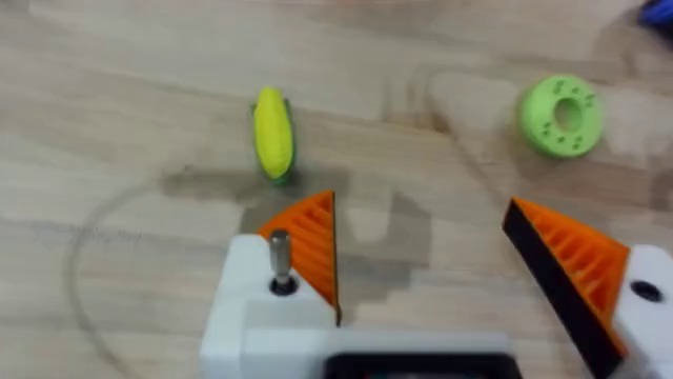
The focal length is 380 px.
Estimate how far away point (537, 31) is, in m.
0.42
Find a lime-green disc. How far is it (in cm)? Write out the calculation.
Location: (559, 112)
Endpoints: (519, 116), (602, 116)
Span in the image = 602 − 519 = 83 px
Real span ≈ 9.1 cm
Depth = focal length × real span / span in the image = 380 × 9.1 / 83 = 41.7 cm
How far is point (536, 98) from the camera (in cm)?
39.8
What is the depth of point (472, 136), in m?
0.40
